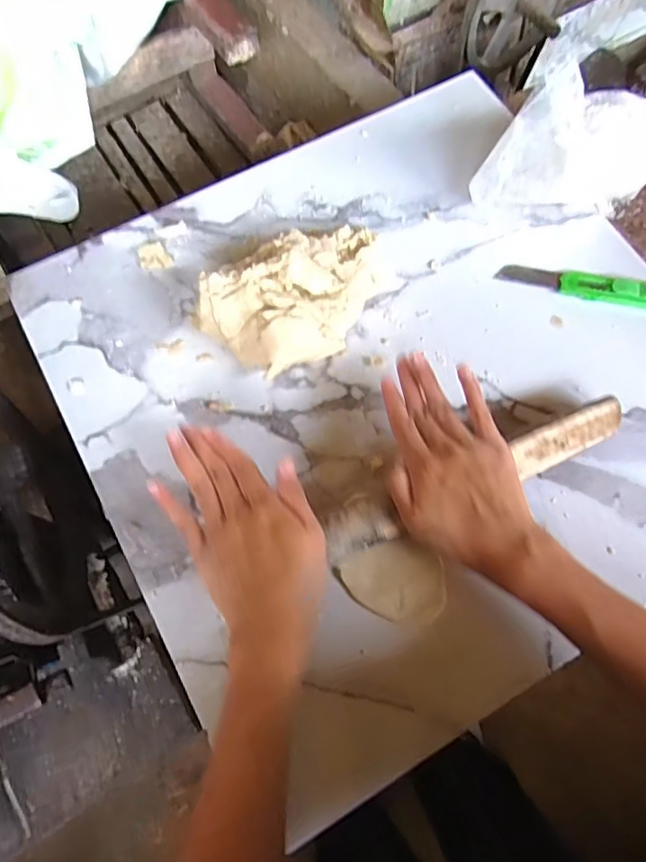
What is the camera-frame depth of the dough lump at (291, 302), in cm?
44.9
